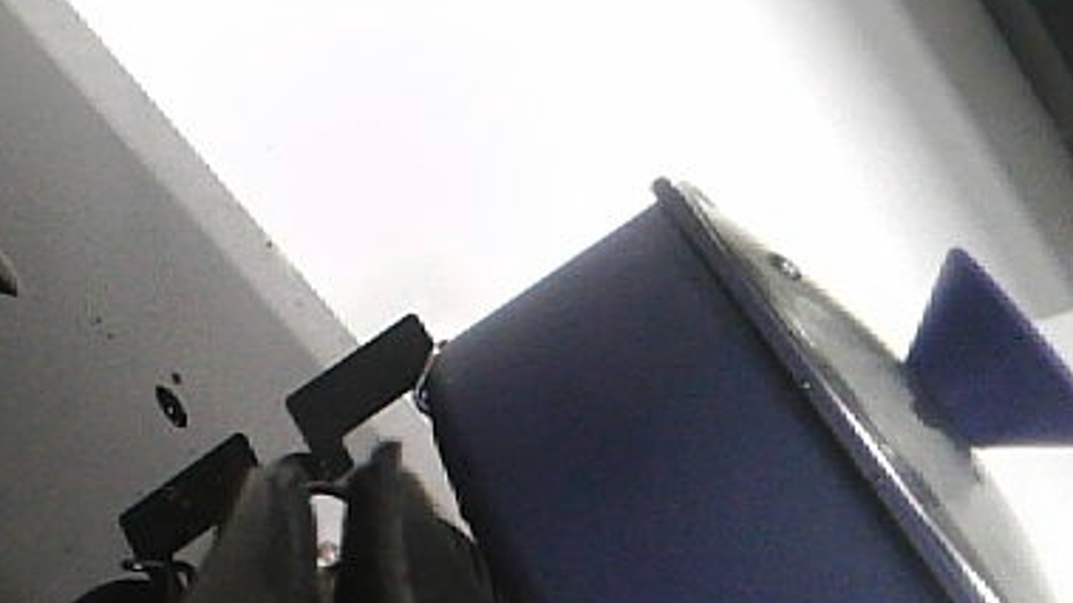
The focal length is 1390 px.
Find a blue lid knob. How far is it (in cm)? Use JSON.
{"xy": [992, 380], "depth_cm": 34.5}
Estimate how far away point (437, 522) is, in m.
0.10
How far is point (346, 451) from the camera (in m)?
0.43
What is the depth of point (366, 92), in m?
0.61
